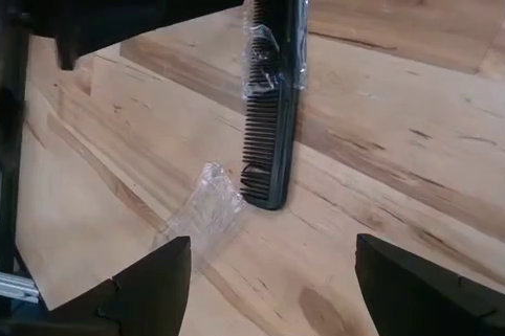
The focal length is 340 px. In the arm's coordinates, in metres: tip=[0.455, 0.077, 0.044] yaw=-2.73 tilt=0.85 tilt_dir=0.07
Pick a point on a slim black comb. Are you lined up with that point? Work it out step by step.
Slim black comb: at (270, 105)
Spot straight below the gripper: (351, 226)
Offset right in the picture ~ -0.041 m
Offset up in the picture ~ 0.053 m
Picture right, in the arm's axes = (cos(yaw), sin(yaw)) = (cos(-2.73), sin(-2.73)) = (-0.916, -0.400)
Picture up, in the arm's axes = (-sin(yaw), cos(yaw)) = (0.400, -0.916)
Move = offset right * picture right + offset up * picture up = -0.041 * (-0.916, -0.400) + 0.053 * (0.400, -0.916) = (0.059, -0.032) m
Target = tip + move = (0.455, 0.077) + (0.059, -0.032) = (0.514, 0.045) m
Distance to move = sqrt(0.059**2 + (-0.032)**2) = 0.067 m
Lined up (within 0.02 m)? 0.067 >= 0.02, so no
